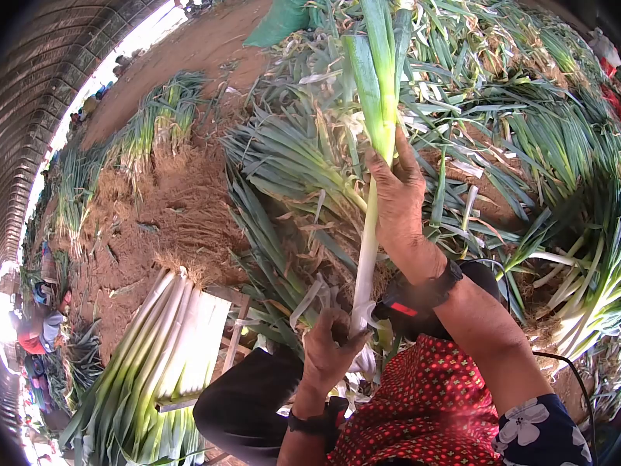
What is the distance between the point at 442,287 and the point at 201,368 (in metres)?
0.688

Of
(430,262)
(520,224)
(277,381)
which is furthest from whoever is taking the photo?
(520,224)

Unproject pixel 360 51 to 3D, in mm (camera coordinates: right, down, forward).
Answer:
(65, -246, 247)

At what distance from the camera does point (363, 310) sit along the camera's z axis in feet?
1.096

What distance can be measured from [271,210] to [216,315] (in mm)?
488

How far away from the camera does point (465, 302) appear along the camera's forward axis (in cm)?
22.8

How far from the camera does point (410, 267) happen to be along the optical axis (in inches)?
10.20

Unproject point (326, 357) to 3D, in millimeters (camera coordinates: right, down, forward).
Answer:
(22, 172, 298)

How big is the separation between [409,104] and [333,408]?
111.2 centimetres

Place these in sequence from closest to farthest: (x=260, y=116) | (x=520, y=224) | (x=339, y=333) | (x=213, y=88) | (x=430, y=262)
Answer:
(x=430, y=262) → (x=339, y=333) → (x=520, y=224) → (x=260, y=116) → (x=213, y=88)

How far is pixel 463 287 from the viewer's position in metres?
0.235

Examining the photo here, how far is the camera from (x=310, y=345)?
31.1 cm

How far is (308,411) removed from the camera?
277 mm

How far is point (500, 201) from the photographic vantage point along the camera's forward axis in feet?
2.387

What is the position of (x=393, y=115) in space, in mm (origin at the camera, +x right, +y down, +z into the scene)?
(110, -159, 277)

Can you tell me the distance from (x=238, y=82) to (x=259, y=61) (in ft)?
0.998

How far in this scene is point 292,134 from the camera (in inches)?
33.81

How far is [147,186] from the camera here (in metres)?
1.423

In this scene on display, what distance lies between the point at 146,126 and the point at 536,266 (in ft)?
7.815

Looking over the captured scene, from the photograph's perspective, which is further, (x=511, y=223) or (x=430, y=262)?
(x=511, y=223)

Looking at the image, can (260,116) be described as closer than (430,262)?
No

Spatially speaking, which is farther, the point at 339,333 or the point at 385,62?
the point at 339,333

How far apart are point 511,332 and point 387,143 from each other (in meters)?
0.292
